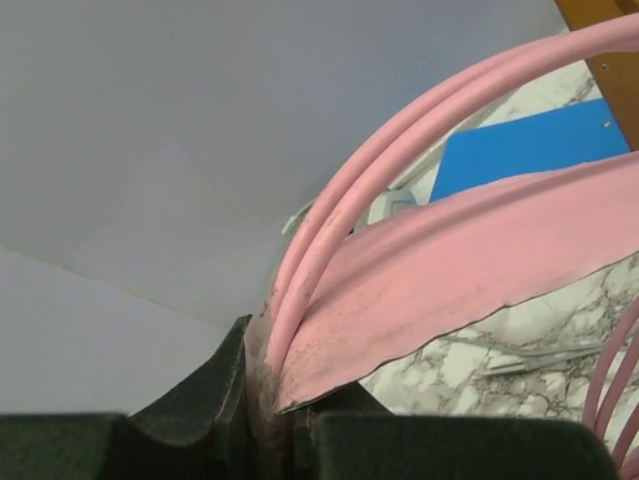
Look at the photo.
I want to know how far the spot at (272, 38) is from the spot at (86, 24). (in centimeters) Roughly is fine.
18 cm
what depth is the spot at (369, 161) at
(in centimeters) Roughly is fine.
10 cm
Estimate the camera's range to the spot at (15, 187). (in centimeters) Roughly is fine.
55 cm
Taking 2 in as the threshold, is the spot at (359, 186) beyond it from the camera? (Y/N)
Y
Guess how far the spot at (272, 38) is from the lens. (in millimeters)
524 mm
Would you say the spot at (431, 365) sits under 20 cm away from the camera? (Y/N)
N
